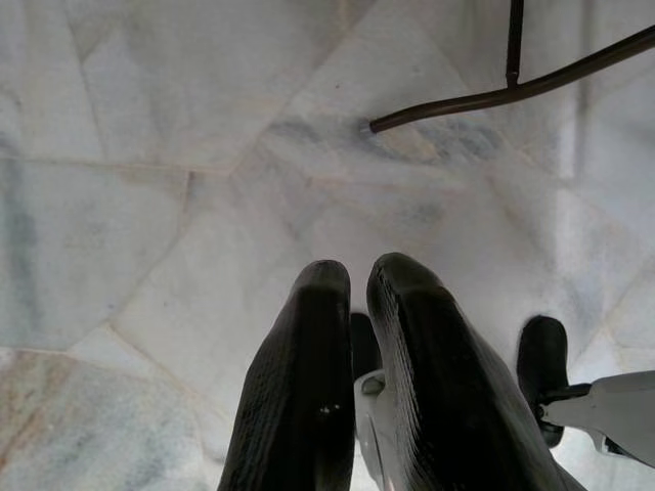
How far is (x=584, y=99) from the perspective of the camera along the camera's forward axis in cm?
69.2

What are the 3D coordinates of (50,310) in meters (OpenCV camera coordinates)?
(-0.436, 0.105, 0.656)

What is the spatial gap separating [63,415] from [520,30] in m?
0.87

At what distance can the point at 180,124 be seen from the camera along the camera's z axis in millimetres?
690

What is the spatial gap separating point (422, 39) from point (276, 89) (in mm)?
260

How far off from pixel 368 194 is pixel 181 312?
35.0cm

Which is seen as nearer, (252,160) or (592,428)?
(592,428)

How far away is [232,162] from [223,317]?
0.25 m

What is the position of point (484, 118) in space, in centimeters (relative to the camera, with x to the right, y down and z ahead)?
(25.9, -20.8, 68.6)

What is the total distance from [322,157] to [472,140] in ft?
0.81

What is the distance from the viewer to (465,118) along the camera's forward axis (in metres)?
0.69

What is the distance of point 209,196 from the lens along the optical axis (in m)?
0.68

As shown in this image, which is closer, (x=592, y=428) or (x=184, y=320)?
(x=592, y=428)

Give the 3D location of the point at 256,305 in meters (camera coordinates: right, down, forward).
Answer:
(-0.112, 0.096, 0.655)

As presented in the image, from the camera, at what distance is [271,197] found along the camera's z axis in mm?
674

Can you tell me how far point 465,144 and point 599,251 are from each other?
0.908ft

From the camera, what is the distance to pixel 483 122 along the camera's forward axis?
0.69m

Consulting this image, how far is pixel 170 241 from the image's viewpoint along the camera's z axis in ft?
2.19

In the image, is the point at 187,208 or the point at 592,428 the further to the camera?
the point at 187,208

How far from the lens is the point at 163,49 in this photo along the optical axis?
70.7 centimetres

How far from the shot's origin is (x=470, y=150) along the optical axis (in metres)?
0.68
